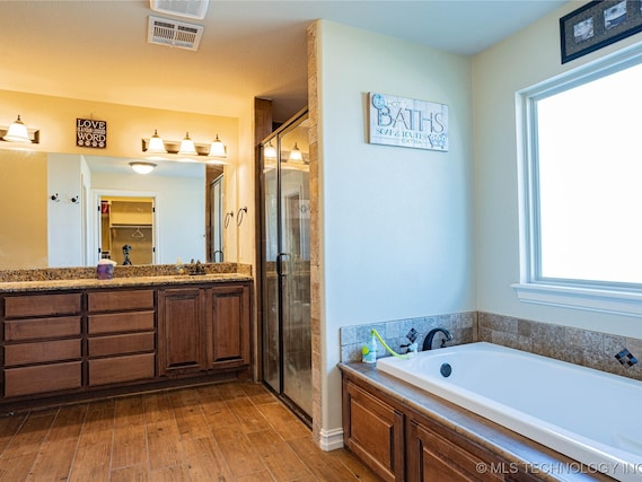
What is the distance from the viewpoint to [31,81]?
3120 millimetres

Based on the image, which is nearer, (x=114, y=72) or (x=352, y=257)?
(x=352, y=257)

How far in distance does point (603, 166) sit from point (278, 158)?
2118mm

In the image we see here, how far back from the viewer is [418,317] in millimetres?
2618

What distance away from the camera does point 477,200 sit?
2.84 meters

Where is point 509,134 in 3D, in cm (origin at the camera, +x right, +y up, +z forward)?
(120, 68, 259)

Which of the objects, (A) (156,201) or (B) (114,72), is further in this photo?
(A) (156,201)

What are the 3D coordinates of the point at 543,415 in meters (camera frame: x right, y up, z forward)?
(1.14, -0.90, 2.08)

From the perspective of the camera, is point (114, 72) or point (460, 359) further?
point (114, 72)

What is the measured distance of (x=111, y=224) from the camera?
11.9ft

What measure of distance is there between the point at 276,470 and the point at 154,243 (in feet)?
7.89

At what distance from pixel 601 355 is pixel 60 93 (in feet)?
13.8

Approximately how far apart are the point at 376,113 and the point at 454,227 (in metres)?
0.94

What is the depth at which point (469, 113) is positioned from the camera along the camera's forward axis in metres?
2.85

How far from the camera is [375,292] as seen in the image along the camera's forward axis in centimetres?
247

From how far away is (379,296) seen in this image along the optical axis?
2.48m

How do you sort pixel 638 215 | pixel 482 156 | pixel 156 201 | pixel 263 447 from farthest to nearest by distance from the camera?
pixel 156 201, pixel 482 156, pixel 263 447, pixel 638 215

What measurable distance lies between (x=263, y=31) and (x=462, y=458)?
2467 millimetres

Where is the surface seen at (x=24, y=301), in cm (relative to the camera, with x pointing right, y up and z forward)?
(-209, -43, 287)

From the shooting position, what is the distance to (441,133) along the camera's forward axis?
2714 millimetres

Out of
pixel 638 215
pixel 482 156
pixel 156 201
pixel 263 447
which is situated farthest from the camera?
pixel 156 201

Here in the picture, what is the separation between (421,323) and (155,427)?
6.14 ft

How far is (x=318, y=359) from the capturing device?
2379mm
